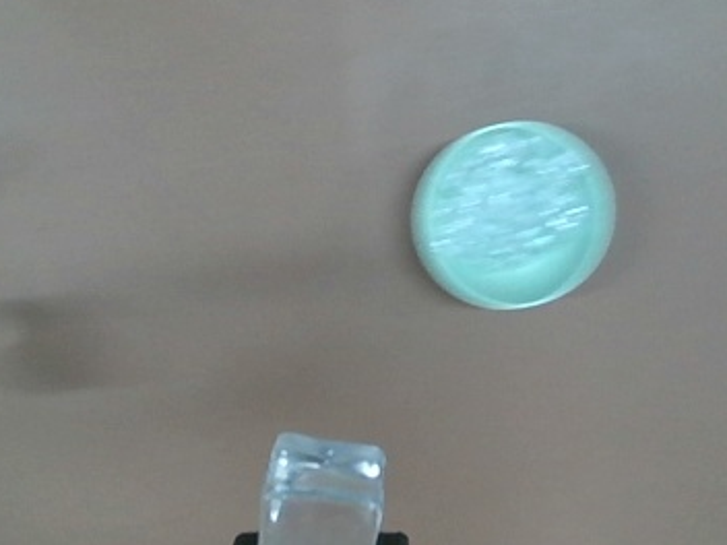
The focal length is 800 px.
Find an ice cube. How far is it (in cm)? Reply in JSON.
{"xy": [319, 525], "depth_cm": 14.2}
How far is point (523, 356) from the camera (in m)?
0.645
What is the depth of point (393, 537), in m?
0.153
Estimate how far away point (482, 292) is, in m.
0.593
